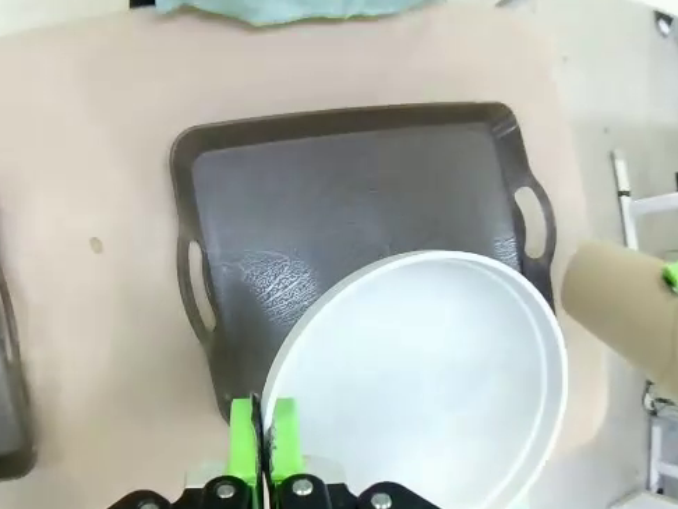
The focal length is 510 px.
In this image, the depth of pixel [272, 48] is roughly 49.8 cm.
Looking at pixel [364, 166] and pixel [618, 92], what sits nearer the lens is pixel [364, 166].
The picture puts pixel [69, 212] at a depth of 41.9 cm.
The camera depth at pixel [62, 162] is 41.9 cm.
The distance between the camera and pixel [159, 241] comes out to 44.6 cm.
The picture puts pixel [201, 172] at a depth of 46.1 cm.
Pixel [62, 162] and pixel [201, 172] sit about 13.5 cm from each other.
